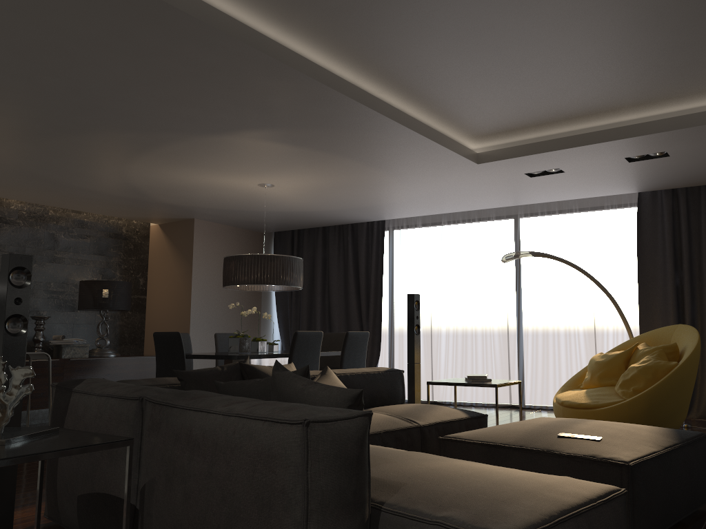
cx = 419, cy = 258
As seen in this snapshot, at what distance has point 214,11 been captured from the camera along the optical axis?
10.3ft

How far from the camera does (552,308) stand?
7.63m

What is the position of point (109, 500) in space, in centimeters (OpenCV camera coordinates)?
(-126, 98, 245)

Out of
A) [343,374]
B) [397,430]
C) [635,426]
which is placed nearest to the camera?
[635,426]

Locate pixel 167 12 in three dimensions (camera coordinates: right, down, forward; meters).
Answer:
(-1.24, -1.21, 2.98)

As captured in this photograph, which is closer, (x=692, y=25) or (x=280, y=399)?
(x=280, y=399)

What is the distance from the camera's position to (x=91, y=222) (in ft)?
26.0

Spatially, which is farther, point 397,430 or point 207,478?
point 397,430

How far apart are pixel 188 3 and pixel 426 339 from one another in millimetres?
5957

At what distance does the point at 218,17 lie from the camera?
124 inches

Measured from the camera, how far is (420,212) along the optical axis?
308 inches

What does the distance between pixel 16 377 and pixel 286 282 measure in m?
3.83

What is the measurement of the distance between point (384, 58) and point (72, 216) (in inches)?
224

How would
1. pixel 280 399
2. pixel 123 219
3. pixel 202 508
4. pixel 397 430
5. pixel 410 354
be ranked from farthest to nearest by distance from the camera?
1. pixel 123 219
2. pixel 410 354
3. pixel 397 430
4. pixel 280 399
5. pixel 202 508

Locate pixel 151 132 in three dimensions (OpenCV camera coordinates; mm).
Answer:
(-2089, -981, 4724)

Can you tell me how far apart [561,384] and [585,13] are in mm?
5038

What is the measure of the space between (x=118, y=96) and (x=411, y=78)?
1953mm

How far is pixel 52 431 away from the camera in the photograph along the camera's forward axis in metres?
2.23

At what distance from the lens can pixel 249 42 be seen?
3332 millimetres

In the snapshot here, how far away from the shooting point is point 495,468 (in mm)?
2325

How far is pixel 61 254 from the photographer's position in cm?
755

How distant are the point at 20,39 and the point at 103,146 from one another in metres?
1.89

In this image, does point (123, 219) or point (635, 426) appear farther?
point (123, 219)
